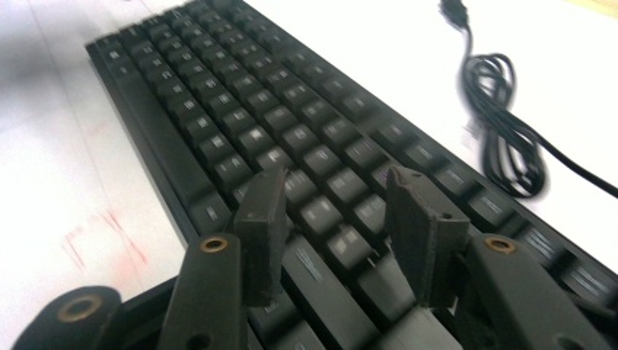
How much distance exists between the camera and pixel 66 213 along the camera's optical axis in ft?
0.560

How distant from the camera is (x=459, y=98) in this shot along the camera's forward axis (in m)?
0.210

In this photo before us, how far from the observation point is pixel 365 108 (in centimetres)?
17.5

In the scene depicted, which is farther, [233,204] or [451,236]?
[233,204]

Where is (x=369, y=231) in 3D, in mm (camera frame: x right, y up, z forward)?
(26, -24, 133)

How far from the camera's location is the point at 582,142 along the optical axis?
184 mm

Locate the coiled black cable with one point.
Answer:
(502,131)

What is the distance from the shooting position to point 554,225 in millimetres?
153

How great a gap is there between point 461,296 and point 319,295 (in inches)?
2.32

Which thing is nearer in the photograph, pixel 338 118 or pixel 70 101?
pixel 338 118

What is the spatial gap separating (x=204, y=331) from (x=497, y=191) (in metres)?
0.137

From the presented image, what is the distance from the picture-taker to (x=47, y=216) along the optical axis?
170mm

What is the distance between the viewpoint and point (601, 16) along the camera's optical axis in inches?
10.39

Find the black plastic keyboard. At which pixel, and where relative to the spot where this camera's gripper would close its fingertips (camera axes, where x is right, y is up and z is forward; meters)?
[292, 146], offset (-0.017, 0.021, 0.050)

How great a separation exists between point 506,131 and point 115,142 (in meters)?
0.233

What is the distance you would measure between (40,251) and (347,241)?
154mm

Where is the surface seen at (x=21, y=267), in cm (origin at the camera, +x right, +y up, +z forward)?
(-14.0, -4.5, 15.3)

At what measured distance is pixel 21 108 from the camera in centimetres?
22.4

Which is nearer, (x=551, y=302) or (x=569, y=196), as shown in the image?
(x=551, y=302)
